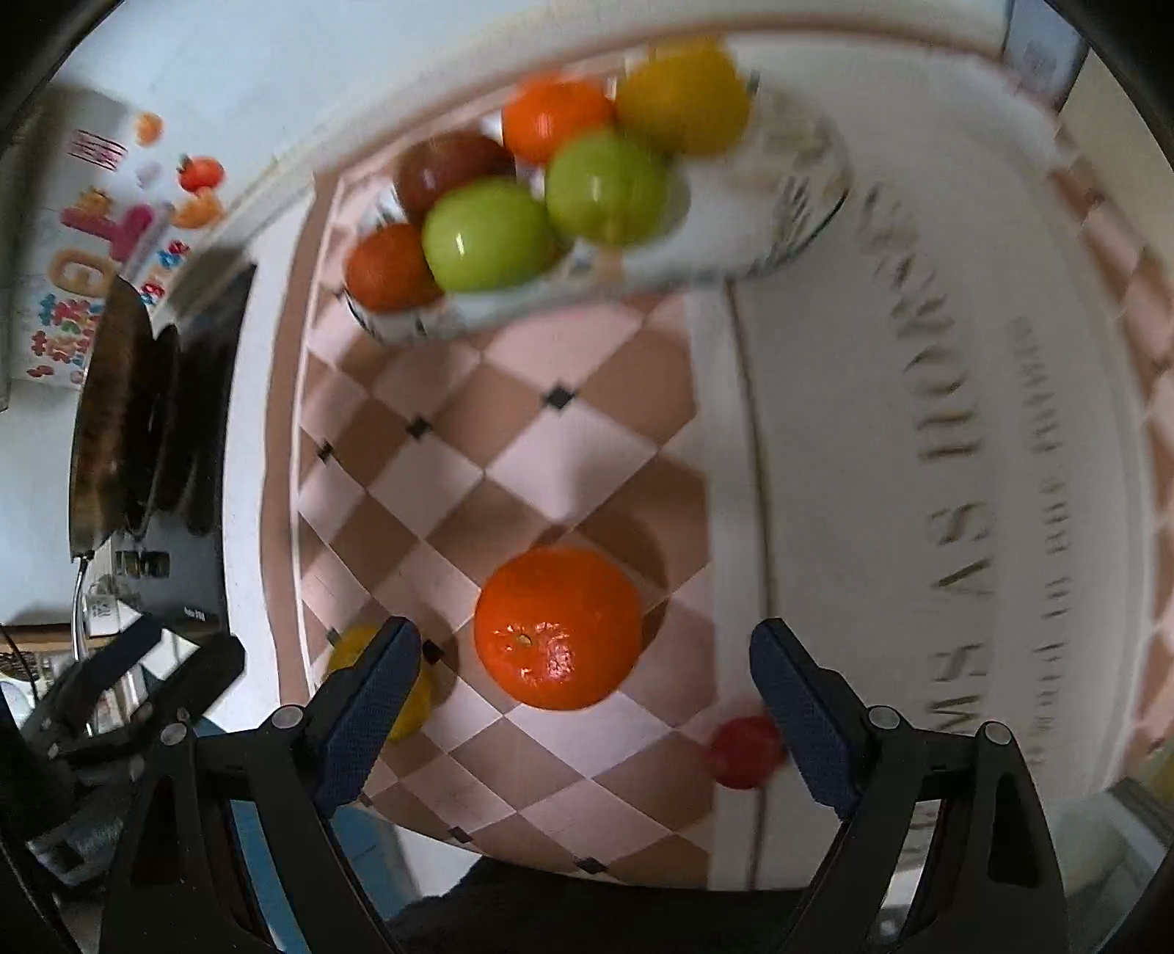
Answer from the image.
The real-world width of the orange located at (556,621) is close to 0.060 meters.
